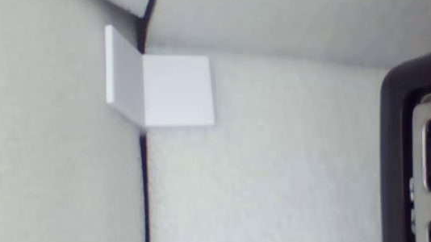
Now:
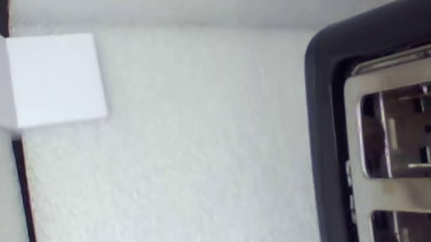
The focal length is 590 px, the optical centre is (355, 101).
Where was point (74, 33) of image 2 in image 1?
[194, 55]
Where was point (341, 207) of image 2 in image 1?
[402, 217]
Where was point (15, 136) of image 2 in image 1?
[142, 132]
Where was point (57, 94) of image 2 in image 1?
[177, 103]
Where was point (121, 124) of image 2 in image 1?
[224, 132]
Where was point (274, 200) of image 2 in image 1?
[344, 212]
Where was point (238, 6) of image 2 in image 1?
[329, 42]
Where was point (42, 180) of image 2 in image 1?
[159, 170]
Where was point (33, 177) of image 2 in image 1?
[152, 167]
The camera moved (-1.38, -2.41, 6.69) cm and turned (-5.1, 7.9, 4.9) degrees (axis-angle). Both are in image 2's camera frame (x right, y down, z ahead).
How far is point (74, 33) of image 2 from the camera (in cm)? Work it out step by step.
Same point in image 1: (194, 55)
Lens distortion: too large to triangulate
Depth ≈ 48.5 cm
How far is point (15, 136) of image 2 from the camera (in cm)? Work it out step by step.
Same point in image 1: (142, 132)
Lens distortion: too large to triangulate
Depth ≈ 42.7 cm
